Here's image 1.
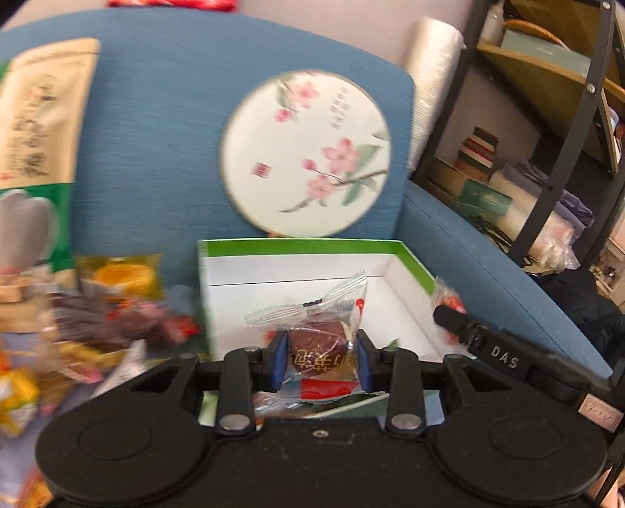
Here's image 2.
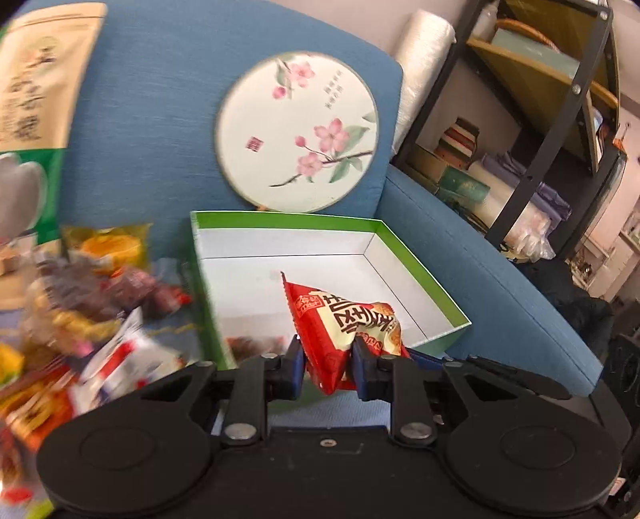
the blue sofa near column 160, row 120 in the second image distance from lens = 242 millimeters.
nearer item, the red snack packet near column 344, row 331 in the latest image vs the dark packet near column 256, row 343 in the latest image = The red snack packet.
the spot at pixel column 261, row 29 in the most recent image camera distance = 255 millimeters.
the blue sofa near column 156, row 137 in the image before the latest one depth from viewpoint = 247 millimeters.
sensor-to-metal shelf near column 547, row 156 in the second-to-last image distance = 690 millimeters.
